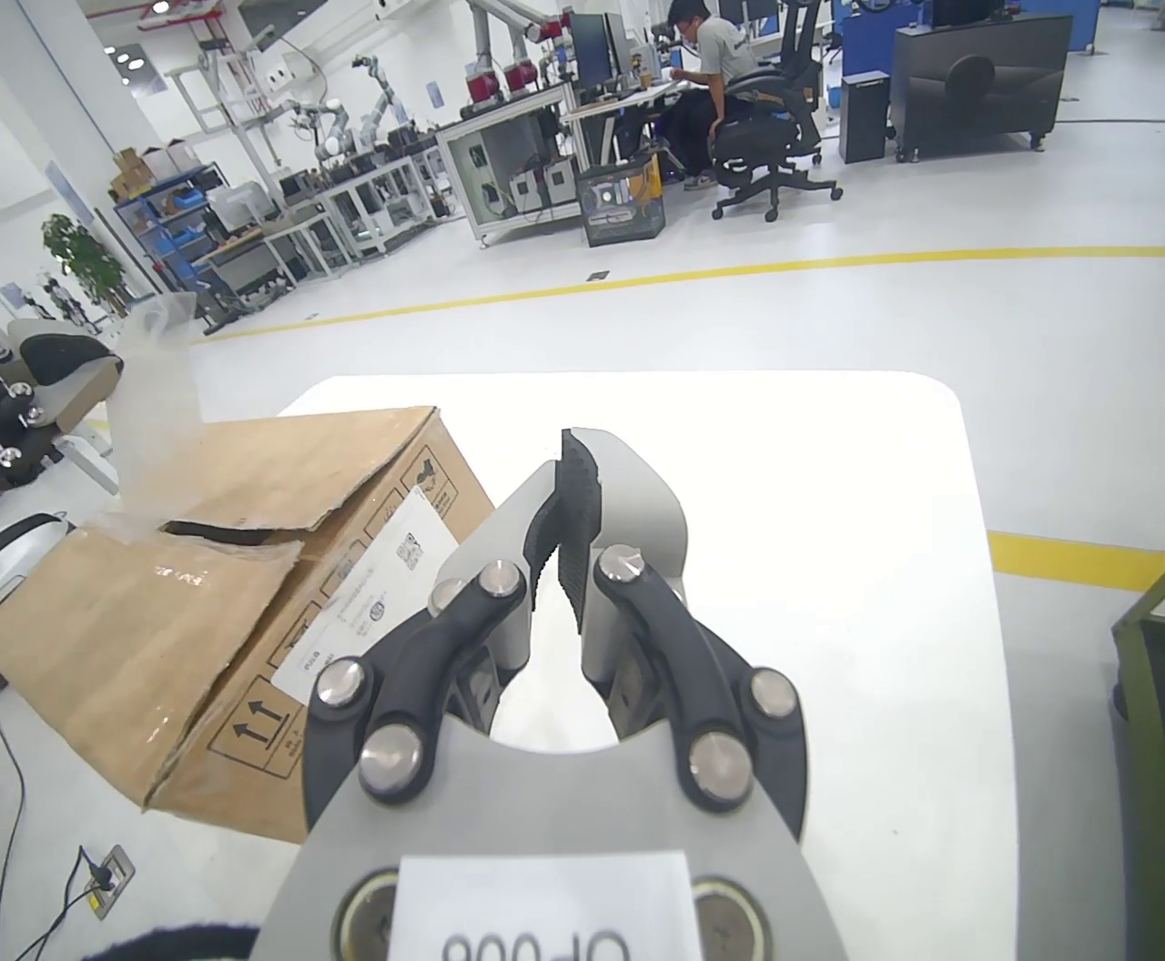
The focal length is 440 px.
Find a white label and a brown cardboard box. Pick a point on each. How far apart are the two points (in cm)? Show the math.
White label: at (390, 581), depth ≈ 26.2 cm
Brown cardboard box: at (147, 645), depth ≈ 20.5 cm
Offset in the image plane ≈ 10.3 cm
Depth offset = 26.2 − 20.5 = 5.7 cm
Distance = √(offset in the image plane² + depth offset²) = √(10.3² + 5.7²) = 11.8 cm
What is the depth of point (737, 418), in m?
0.437
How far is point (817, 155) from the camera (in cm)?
296.6
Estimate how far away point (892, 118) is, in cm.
254.4
